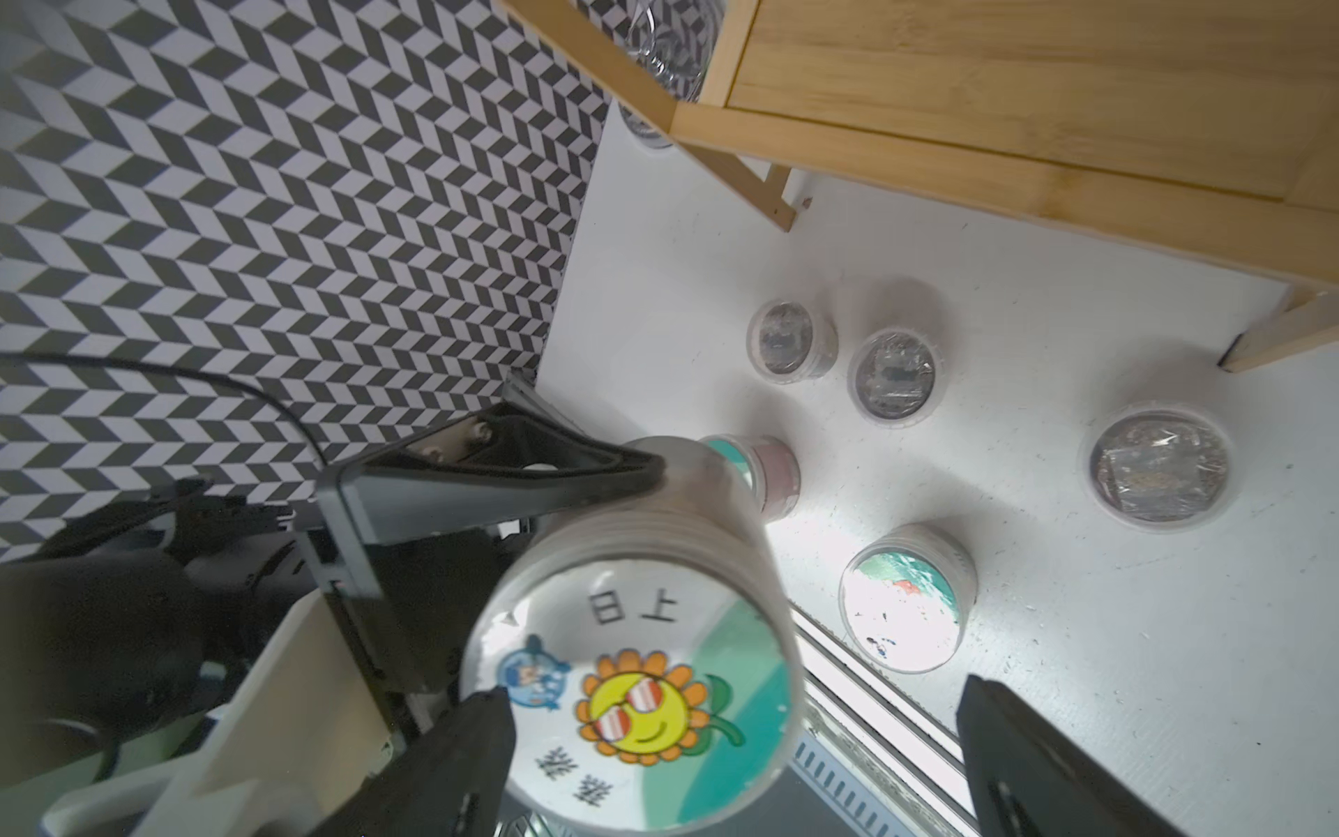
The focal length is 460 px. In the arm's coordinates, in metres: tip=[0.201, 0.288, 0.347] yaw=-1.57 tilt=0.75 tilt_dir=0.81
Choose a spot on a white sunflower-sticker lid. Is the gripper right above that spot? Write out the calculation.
White sunflower-sticker lid: pixel (637, 695)
Spot straight below the gripper: (761, 665)
Gap right in the image ≈ -0.028 m
Gap up in the image ≈ -0.009 m
Image right, in the arm's axes = (cos(yaw), sin(yaw)) = (cos(-1.57), sin(-1.57)) = (0.001, -1.000)
Image up, in the arm's axes = (-sin(yaw), cos(yaw)) = (1.000, 0.001)
Move = gap right × image right + gap up × image up = -0.028 × (0.001, -1.000) + (-0.009) × (1.000, 0.001) = (-0.009, 0.028) m
Goal = tip + move = (0.201, 0.288) + (-0.009, 0.028) = (0.192, 0.316) m
Length of the move = √((-0.009)² + 0.028²) = 0.029 m
Lined up (within 0.02 m)? 0.029 ≥ 0.02, so no
